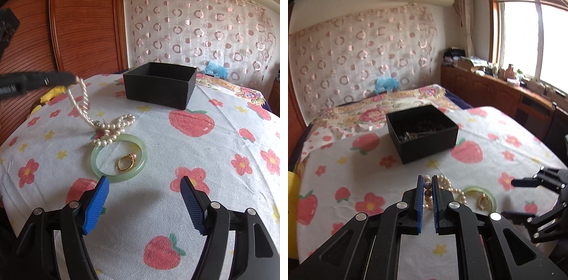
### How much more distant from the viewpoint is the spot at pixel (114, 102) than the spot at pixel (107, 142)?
The distance from the camera to the spot at pixel (114, 102) minus the distance to the spot at pixel (107, 142) comes out to 91 mm.

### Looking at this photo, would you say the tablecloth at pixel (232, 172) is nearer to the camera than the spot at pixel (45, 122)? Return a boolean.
True

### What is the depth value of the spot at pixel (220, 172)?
From the lens, the spot at pixel (220, 172) is about 133 mm away.

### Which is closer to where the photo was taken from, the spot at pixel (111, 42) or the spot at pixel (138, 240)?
Of the spot at pixel (111, 42) and the spot at pixel (138, 240), the camera is closer to the spot at pixel (138, 240).

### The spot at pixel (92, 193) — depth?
Relative to the camera, the spot at pixel (92, 193) sits at a depth of 87 mm.

